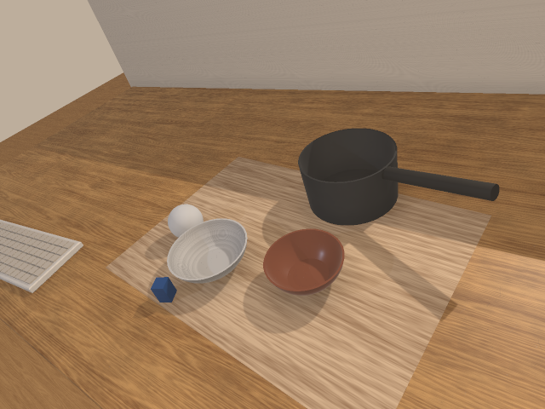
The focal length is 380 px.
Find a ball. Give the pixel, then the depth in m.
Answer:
(183, 219), 0.696 m

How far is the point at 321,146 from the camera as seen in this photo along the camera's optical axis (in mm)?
733

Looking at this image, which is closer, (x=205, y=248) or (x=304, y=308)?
(x=304, y=308)

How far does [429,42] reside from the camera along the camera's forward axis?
874 millimetres

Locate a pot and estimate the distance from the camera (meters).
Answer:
(373, 190), 0.611 meters

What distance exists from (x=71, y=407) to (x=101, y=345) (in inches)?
43.08

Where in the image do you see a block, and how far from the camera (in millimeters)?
(163,289), 605 millimeters

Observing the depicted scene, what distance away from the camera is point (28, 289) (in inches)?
28.54

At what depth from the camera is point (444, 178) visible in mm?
518

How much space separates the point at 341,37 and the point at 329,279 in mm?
715

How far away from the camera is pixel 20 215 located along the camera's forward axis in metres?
0.993

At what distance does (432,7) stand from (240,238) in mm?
655

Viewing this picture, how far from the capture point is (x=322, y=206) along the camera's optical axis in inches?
25.85

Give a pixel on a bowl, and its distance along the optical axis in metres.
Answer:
[208,250], 0.692 metres

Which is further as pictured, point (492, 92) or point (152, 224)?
point (492, 92)

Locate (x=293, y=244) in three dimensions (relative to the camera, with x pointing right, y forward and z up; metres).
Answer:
(0.034, 0.618, -0.065)

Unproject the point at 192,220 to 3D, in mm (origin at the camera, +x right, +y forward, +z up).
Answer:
(-149, 701, -29)

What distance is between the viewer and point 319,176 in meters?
0.761

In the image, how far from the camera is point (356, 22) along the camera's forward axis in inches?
36.92

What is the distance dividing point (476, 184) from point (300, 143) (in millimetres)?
488

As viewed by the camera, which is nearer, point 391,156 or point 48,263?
point 391,156
